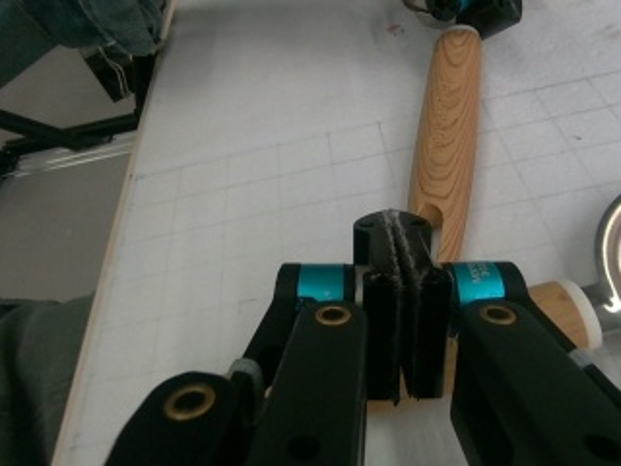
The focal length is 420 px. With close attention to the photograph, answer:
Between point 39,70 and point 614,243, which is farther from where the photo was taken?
point 39,70

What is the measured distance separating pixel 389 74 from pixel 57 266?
1.117 metres

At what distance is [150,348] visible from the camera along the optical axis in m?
0.153

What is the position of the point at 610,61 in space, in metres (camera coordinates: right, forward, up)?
(0.136, 0.180, 0.078)

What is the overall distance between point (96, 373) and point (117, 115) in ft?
4.842

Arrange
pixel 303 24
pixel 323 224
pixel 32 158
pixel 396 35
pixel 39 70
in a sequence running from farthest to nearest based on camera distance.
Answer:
1. pixel 39 70
2. pixel 32 158
3. pixel 303 24
4. pixel 396 35
5. pixel 323 224

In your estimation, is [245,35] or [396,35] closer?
[396,35]

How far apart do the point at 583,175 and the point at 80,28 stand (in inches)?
10.15

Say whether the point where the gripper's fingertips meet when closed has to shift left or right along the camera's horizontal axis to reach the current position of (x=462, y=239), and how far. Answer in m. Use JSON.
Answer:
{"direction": "right", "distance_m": 0.032}

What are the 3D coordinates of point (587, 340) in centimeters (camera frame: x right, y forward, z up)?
(7.1, 10.2, -2.8)

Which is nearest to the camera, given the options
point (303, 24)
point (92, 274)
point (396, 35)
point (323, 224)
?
point (323, 224)

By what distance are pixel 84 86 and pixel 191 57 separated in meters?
1.586

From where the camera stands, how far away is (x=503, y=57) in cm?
19.8

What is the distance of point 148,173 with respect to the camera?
0.689ft

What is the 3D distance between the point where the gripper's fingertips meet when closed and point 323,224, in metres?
0.057

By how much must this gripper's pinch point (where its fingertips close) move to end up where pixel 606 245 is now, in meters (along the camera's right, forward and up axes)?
(0.070, 0.007, 0.002)

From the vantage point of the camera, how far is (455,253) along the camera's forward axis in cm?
13.2

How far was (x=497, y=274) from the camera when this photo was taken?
7.7cm

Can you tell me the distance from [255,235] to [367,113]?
0.263ft

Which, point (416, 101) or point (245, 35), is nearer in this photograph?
point (416, 101)

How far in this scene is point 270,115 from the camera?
21.4cm

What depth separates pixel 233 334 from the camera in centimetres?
14.7

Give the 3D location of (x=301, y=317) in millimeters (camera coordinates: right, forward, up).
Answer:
(-1, 69, -14)

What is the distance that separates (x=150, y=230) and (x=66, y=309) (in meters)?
0.116

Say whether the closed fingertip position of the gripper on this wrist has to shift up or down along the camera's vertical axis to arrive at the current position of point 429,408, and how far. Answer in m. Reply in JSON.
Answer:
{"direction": "down", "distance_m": 0.044}

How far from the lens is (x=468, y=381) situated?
0.067 metres

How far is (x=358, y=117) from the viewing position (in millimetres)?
197
